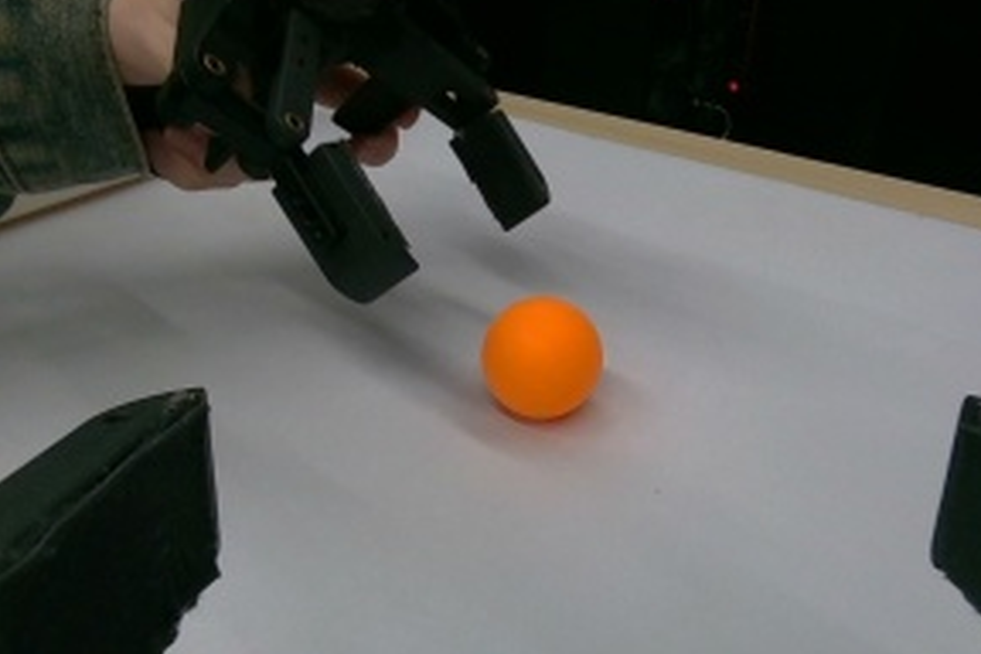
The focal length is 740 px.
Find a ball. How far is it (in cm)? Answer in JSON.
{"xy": [546, 359], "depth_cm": 22.9}
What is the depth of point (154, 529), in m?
0.07
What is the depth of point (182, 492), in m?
0.08
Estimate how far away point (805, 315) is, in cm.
30.2
